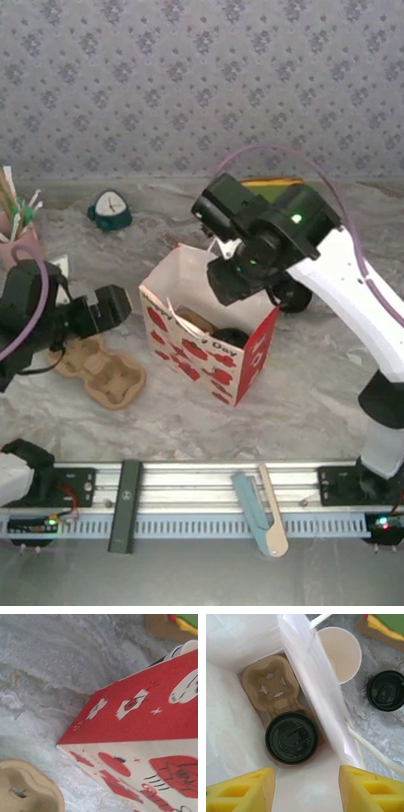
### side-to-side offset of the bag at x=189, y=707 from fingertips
5.9 cm right to line up with the bag at x=189, y=707.

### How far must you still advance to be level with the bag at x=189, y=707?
Still 7.0 cm.

